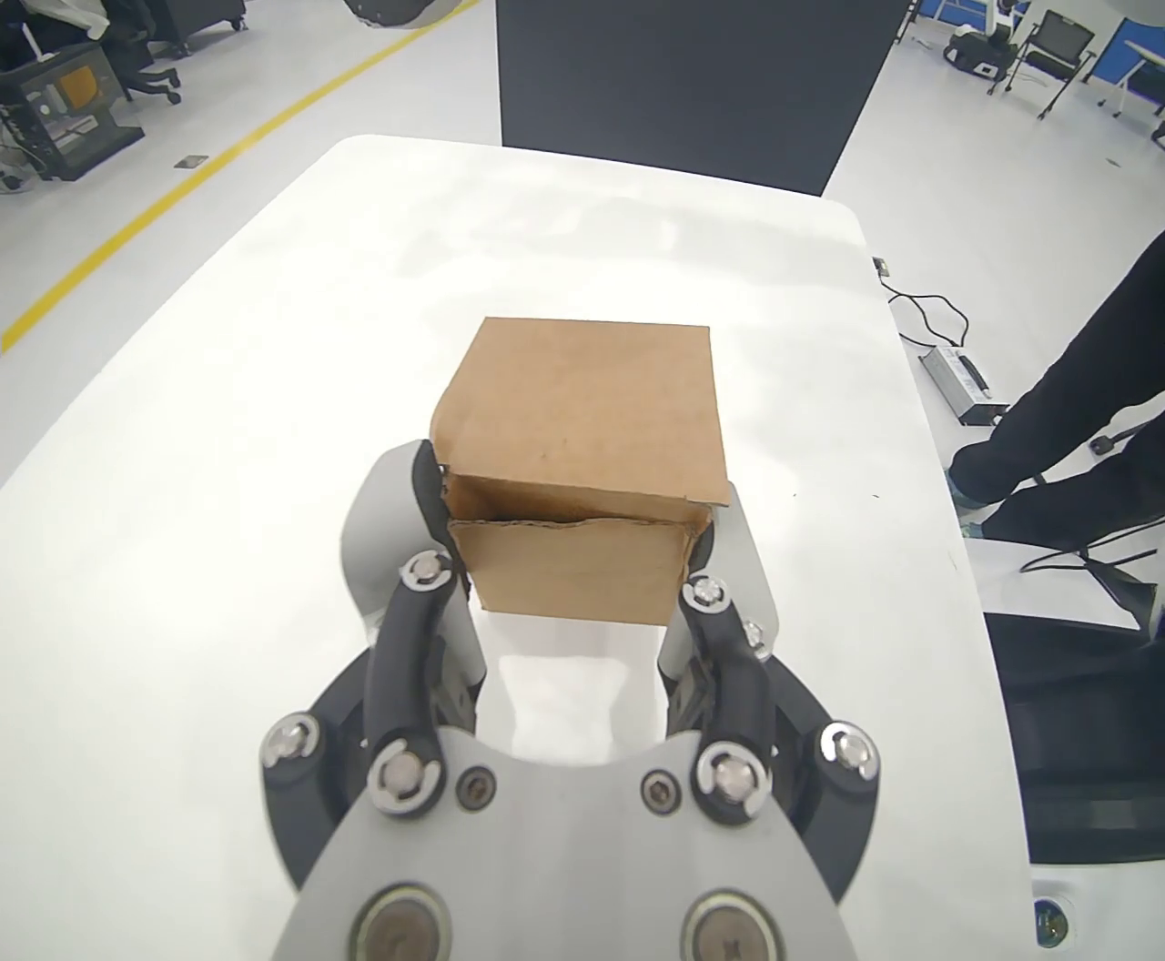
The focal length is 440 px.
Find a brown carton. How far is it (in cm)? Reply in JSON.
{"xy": [576, 439], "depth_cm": 11.4}
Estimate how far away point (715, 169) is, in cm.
94.3
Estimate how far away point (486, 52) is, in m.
2.81
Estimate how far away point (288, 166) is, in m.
1.80
